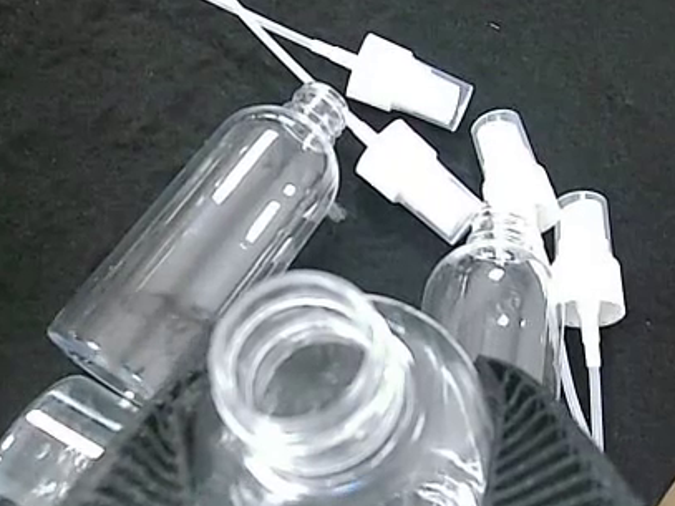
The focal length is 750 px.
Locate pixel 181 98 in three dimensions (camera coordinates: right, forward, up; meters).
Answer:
(-0.052, 0.259, 0.052)

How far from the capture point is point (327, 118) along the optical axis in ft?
0.784

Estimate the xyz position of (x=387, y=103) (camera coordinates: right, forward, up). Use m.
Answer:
(0.017, 0.251, 0.050)

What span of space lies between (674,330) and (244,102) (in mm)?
160

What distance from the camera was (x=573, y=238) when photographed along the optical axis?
0.233 metres

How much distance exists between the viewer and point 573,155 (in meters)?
0.258

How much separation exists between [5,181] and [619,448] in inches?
8.11

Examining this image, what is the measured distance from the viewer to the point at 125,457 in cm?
10.3

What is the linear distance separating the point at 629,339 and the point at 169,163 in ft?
0.518

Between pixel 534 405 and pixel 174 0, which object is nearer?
pixel 534 405

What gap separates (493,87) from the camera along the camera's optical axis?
266mm

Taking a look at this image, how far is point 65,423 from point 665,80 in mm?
230

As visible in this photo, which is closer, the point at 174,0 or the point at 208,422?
the point at 208,422

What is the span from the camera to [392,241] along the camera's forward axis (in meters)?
0.241

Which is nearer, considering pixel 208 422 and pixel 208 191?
pixel 208 422

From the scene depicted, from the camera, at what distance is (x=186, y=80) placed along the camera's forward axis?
10.31 inches

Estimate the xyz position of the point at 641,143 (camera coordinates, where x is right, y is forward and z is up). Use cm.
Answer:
(10.7, 26.1, 3.9)

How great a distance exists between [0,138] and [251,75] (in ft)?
0.271

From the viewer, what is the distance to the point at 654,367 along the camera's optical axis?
0.229 meters

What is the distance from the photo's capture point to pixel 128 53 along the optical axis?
26.4 cm
